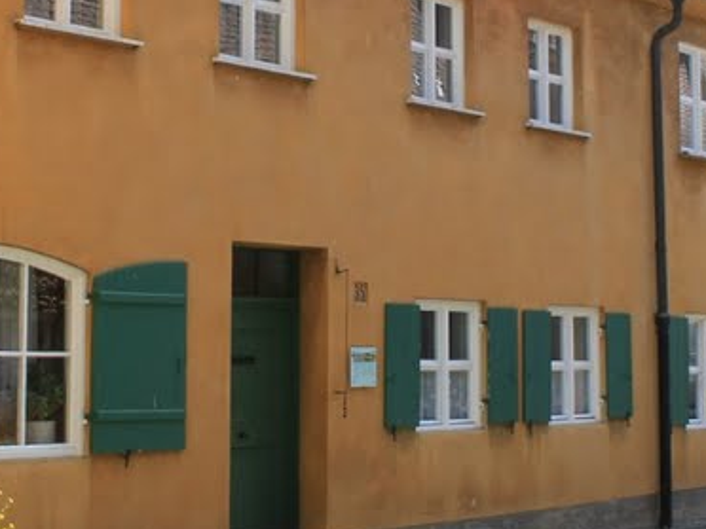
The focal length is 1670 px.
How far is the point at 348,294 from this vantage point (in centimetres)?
1348

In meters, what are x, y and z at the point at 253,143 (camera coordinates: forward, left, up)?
(12.66, 0.76, 0.93)

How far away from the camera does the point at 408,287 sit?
14.1m

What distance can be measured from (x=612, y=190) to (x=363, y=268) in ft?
13.6

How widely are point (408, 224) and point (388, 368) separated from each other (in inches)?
49.6

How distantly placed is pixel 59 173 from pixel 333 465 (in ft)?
11.7

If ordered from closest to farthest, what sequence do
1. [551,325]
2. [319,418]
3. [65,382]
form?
[65,382]
[319,418]
[551,325]

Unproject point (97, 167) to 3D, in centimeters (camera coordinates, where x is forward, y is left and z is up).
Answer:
(1140, 175, 67)

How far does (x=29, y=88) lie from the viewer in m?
10.9

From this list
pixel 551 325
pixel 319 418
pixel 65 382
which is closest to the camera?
pixel 65 382

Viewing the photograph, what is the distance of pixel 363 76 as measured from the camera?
13.7 metres

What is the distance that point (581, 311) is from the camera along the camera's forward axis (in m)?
16.3

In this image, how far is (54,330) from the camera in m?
11.2

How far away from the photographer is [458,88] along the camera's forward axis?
1498cm

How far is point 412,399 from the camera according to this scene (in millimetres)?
13894

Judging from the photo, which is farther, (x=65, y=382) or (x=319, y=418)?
(x=319, y=418)

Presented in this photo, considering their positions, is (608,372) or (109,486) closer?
(109,486)

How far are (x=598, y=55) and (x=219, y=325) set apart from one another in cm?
625

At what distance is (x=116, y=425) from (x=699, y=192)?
8971mm

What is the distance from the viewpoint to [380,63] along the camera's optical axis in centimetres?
1390

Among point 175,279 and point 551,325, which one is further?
point 551,325

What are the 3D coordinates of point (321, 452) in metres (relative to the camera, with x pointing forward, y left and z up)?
(13.26, 0.25, -1.47)

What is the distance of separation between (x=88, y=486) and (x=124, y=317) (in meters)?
1.16
